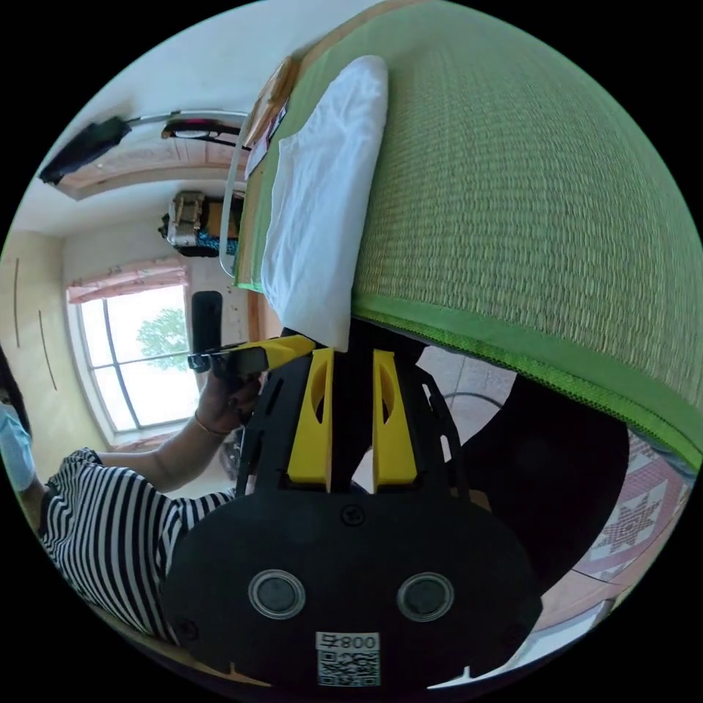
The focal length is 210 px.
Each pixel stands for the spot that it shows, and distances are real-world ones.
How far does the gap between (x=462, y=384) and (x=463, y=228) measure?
93.8 cm

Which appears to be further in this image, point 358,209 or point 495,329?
point 358,209

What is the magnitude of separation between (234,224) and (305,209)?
9.012 feet

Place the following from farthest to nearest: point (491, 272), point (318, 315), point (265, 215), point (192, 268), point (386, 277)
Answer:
point (192, 268)
point (265, 215)
point (318, 315)
point (386, 277)
point (491, 272)

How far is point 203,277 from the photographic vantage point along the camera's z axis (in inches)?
101.94

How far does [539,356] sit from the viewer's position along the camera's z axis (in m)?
0.111

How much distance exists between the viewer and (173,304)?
8.204 ft

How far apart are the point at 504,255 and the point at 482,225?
3.3 cm

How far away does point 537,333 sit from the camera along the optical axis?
110 mm

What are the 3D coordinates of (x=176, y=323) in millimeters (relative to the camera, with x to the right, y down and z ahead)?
(-2978, -561, 2636)

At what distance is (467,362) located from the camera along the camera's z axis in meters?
0.903

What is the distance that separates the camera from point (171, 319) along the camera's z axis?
2.562 meters

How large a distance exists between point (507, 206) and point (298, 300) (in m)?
0.314

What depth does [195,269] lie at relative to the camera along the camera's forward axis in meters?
2.453

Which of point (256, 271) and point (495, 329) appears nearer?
point (495, 329)

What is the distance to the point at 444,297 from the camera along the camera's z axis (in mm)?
170

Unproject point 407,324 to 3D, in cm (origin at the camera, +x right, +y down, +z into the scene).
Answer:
(5.6, -3.5, 21.7)

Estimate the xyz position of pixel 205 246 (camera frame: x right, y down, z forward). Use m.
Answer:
(-2.133, -1.566, 2.208)

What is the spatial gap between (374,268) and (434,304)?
99 mm

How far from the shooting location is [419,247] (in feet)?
0.610

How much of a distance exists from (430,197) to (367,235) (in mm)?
101

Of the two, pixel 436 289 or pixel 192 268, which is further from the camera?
pixel 192 268

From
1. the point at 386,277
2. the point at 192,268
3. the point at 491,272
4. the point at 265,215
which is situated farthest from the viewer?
the point at 192,268
